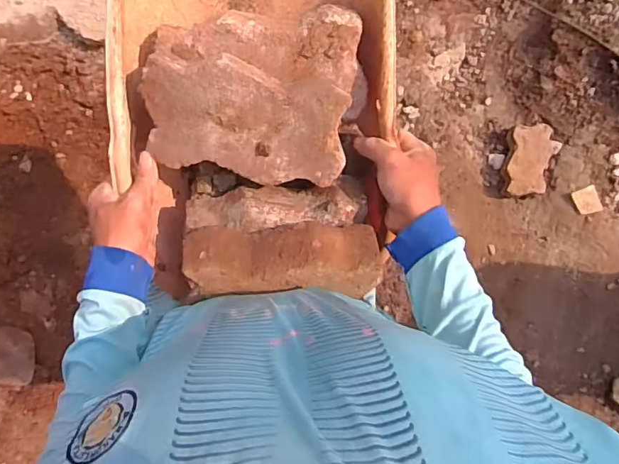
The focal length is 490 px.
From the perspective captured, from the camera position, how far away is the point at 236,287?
0.49m

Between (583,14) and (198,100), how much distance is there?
135.6 cm

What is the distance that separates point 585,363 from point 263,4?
1507mm

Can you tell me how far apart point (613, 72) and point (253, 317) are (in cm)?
145.6

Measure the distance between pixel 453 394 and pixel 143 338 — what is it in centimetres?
31.7

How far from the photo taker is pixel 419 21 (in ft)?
5.02

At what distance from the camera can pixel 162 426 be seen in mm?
257

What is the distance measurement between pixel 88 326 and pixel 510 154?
1363 millimetres

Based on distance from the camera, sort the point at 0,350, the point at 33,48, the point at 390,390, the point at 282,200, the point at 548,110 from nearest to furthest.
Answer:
the point at 390,390 → the point at 282,200 → the point at 33,48 → the point at 0,350 → the point at 548,110

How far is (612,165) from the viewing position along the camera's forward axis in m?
1.48

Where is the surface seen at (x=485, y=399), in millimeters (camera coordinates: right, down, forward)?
(95, 91, 271)

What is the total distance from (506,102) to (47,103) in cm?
130.7

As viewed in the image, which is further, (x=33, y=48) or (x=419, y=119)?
(x=419, y=119)

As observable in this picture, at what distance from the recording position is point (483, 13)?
4.966 ft

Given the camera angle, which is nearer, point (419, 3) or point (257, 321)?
point (257, 321)

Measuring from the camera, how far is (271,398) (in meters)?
0.27

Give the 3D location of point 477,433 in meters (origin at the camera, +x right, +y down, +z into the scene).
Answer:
(0.083, 0.100, 0.247)

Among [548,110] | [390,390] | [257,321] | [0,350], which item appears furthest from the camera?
[548,110]

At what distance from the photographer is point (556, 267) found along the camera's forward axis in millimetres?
1519

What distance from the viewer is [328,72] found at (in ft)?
1.74

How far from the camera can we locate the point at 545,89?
1.47 metres

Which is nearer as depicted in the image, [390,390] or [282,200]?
[390,390]

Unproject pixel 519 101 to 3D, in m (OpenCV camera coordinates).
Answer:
(0.635, -0.396, 1.516)
